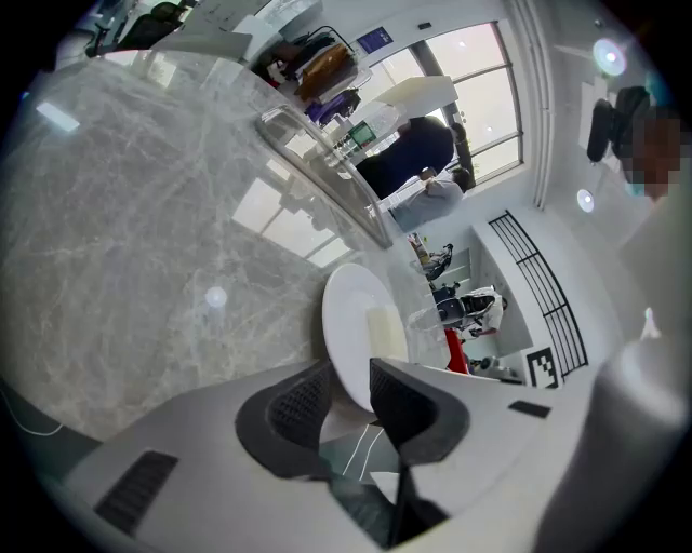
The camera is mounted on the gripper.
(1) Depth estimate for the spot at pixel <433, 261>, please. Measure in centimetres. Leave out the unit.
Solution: 428.6
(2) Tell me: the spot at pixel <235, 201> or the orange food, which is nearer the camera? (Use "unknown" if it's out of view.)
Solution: unknown
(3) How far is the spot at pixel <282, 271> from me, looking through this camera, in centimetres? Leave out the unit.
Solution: 11.2
